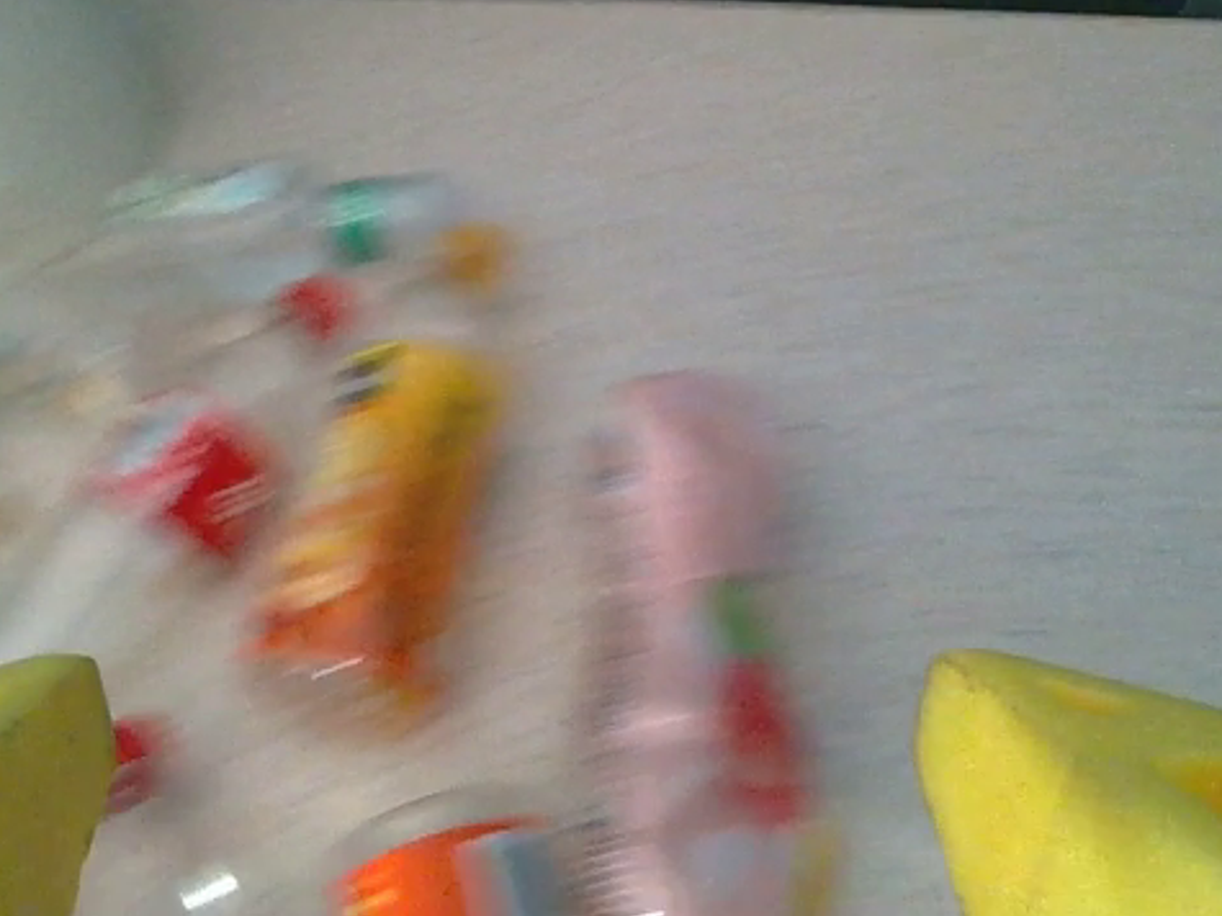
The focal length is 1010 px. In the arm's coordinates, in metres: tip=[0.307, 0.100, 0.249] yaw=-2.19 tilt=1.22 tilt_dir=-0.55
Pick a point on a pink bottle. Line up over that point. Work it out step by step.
Pink bottle: at (698, 577)
Going straight down, the gripper lands: below the image
Gap right in the image ≈ 0.023 m
Gap up in the image ≈ 0.106 m
Image right, in the arm's axes = (cos(yaw), sin(yaw)) = (cos(-2.19), sin(-2.19)) = (-0.580, -0.814)
Image up, in the arm's axes = (-sin(yaw), cos(yaw)) = (0.814, -0.580)
Move = gap right * image right + gap up * image up = 0.023 * (-0.580, -0.814) + 0.106 * (0.814, -0.580) = (0.073, -0.080) m
Goal = tip + move = (0.307, 0.100) + (0.073, -0.080) = (0.380, 0.020) m
Distance to move = sqrt(0.073^2 + (-0.080)^2) = 0.108 m
Lined up before moving (within 0.02 m)? 0.108 >= 0.02, so no
